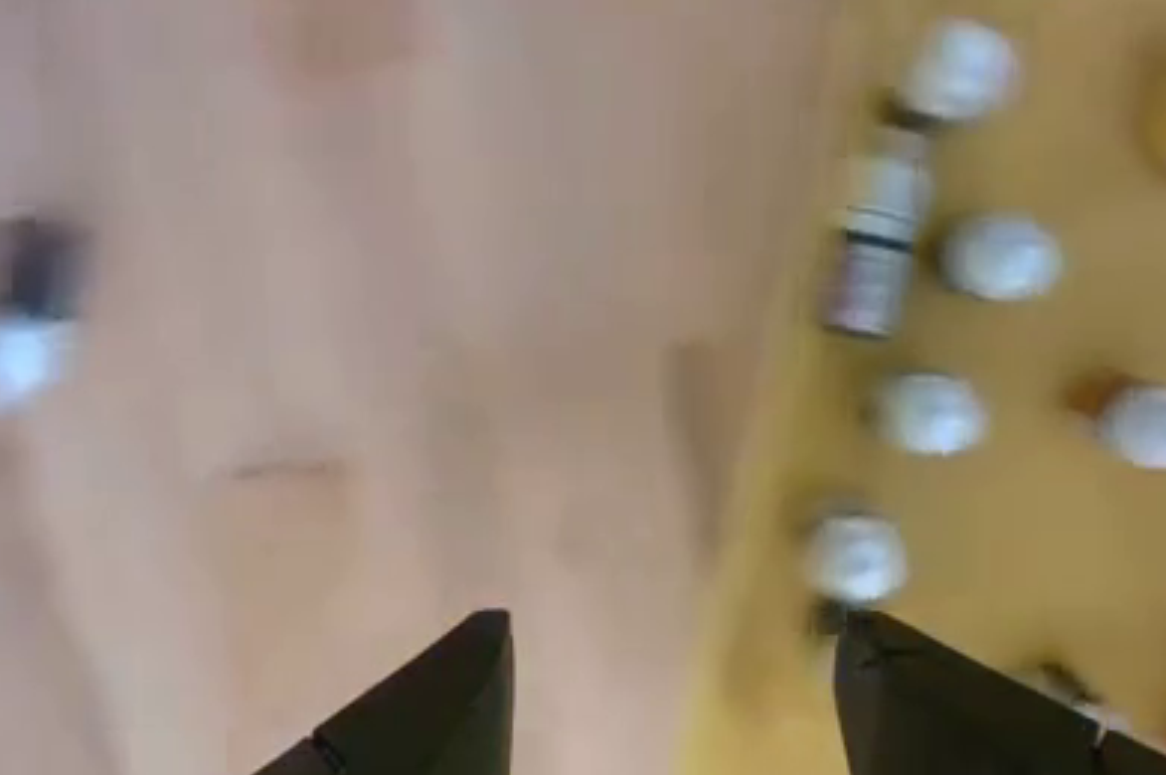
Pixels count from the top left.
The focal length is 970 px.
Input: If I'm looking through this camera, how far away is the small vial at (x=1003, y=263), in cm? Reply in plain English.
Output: From where the picture was taken, the small vial at (x=1003, y=263) is about 20.1 cm away.
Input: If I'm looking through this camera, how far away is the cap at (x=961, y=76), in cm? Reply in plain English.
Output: From where the picture was taken, the cap at (x=961, y=76) is about 19.4 cm away.
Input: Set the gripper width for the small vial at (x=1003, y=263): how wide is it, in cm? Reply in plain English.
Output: The physical width of the small vial at (x=1003, y=263) comes out to 1.8 cm.
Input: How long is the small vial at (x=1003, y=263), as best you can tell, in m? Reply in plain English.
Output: The actual length of the small vial at (x=1003, y=263) is close to 0.026 m.
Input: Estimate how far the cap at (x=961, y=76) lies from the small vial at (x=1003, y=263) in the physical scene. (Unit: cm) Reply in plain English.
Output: The segment joining the small vial at (x=1003, y=263) and the cap at (x=961, y=76) has a length of 3.9 cm.
